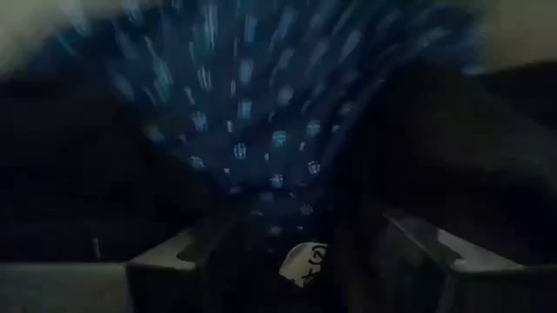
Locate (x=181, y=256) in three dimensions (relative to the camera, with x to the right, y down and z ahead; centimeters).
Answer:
(-2.1, 2.1, 6.0)

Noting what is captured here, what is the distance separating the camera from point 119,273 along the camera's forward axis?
0.111ft

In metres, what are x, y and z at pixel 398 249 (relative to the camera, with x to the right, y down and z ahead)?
(0.033, 0.025, 0.079)

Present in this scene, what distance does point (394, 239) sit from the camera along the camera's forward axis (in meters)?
0.080

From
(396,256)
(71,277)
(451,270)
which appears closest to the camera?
(71,277)

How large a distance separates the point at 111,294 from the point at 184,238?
0.035 m

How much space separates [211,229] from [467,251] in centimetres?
6.1

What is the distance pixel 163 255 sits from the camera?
61mm

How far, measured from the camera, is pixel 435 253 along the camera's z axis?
0.064m

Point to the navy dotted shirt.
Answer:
(262, 123)

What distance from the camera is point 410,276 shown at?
74mm

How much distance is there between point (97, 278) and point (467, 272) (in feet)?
0.208

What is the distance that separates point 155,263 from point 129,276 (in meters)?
0.023

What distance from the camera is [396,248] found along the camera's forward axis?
0.261 ft

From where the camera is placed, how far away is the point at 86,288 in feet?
0.110

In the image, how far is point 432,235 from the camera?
0.234 feet

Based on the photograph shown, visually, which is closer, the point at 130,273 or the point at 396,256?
the point at 130,273

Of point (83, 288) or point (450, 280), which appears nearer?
point (83, 288)
